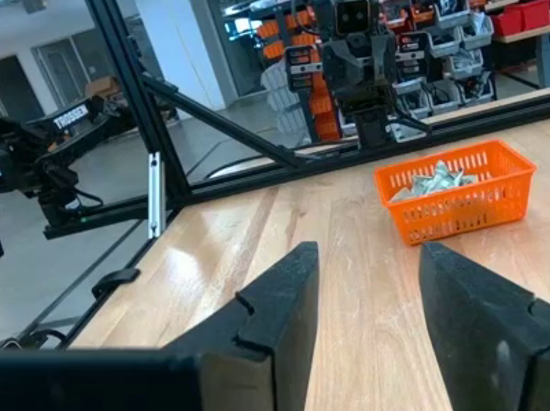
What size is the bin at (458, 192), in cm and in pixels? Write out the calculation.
True size ≈ 14.3 cm
Edge pixels: (387, 208), (534, 172)
Apparent size = √((534 − 387)² + (208 − 172)²) = 151 px
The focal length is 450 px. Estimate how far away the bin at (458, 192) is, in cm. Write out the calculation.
Distance from the camera = focal length × true size / apparent size = 450 × 14.3 / 151 = 42.6 cm
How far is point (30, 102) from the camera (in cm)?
475.8
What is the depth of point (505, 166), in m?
0.496
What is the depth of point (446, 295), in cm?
8.7
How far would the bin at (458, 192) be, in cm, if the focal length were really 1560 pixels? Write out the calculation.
Distance from the camera = focal length × true size / apparent size = 1560 × 14.3 / 151 = 147.7 cm
